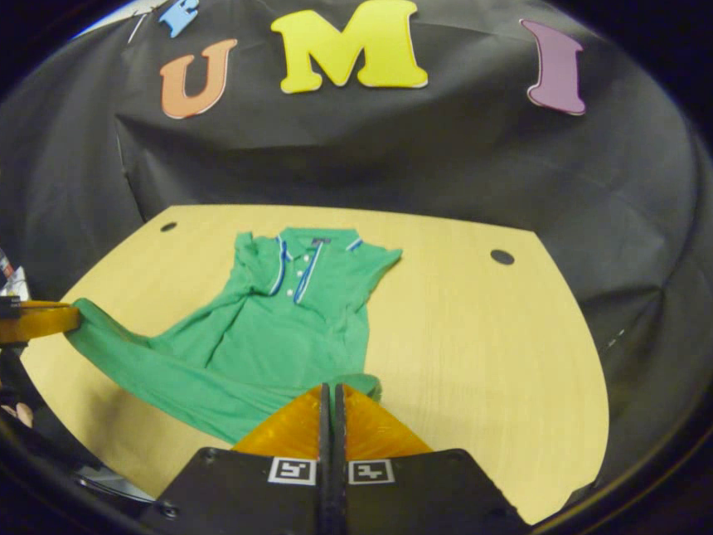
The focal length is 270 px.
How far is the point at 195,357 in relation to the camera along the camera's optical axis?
0.287m

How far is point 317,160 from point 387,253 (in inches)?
13.28

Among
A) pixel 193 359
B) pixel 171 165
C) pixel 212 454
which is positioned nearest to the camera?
pixel 212 454

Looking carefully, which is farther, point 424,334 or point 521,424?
point 424,334

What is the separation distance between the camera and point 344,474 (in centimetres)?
5.7

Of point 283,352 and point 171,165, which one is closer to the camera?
point 283,352

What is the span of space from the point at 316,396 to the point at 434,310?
0.986ft

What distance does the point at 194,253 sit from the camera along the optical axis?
49.7 centimetres

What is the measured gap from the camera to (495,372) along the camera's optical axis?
0.293 m

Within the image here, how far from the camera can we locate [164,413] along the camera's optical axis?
213 mm

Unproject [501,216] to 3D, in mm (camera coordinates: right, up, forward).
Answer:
(371, 147, 594)

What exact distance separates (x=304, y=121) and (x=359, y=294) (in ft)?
1.575

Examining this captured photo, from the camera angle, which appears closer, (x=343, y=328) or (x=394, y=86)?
(x=343, y=328)

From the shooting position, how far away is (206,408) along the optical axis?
0.218m

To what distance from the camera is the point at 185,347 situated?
0.990 ft

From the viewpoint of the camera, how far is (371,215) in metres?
0.637

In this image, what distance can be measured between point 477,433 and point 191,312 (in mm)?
454

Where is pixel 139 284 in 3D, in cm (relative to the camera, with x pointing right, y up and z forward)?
(-44.3, -3.5, 40.9)

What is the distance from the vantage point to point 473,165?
524 millimetres

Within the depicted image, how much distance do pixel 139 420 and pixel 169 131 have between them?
0.870 meters

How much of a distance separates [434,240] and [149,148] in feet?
3.193

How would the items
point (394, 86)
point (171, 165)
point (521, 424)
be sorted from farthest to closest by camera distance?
point (171, 165) → point (394, 86) → point (521, 424)

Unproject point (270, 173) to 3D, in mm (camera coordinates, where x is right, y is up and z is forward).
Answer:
(-229, 293, 656)
